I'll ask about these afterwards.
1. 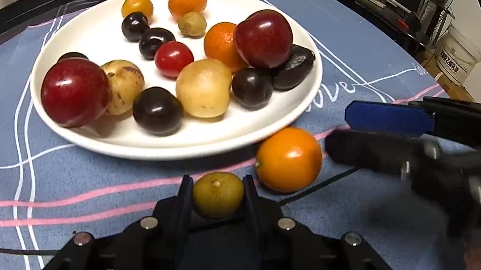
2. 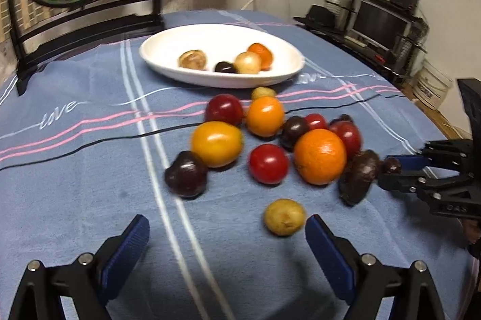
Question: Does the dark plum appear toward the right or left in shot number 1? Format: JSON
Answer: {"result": "left"}

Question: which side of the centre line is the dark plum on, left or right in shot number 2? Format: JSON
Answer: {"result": "right"}

